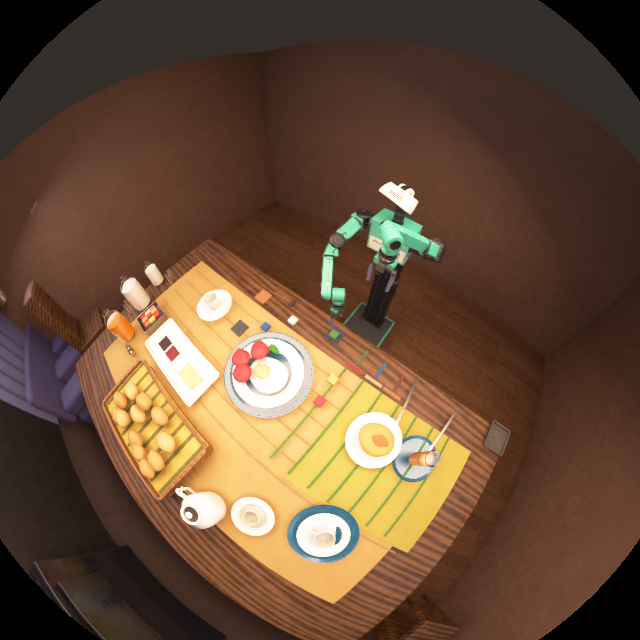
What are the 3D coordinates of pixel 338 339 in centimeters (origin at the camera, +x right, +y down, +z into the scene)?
(12.0, 12.6, 150.5)

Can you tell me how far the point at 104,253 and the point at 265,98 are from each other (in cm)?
299.1

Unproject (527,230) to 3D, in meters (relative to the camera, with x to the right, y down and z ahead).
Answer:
(2.086, -0.900, 1.567)

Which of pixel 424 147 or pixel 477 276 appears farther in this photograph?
pixel 477 276

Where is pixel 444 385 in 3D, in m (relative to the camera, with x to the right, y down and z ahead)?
(1.268, 0.667, 2.086)

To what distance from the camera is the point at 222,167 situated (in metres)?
2.58

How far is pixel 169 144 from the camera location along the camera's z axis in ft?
5.79

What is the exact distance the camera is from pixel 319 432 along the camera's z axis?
1.18m

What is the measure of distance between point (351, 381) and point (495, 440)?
1.10 m

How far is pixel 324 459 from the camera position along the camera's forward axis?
109.4cm

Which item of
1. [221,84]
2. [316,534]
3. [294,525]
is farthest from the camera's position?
[221,84]

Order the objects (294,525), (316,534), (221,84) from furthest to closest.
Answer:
(221,84) > (294,525) > (316,534)

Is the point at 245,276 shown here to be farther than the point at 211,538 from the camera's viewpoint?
Yes

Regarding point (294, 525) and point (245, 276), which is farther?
point (245, 276)

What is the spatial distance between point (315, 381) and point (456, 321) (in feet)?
6.78

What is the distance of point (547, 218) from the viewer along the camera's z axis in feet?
4.33

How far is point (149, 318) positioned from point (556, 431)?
3.93 m

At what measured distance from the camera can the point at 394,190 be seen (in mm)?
984

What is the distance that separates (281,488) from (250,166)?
3.86 metres

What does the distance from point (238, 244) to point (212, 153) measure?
1407mm

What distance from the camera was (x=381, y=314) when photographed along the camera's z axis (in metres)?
1.99

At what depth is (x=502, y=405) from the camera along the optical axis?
6.291 ft

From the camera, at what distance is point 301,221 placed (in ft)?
11.36
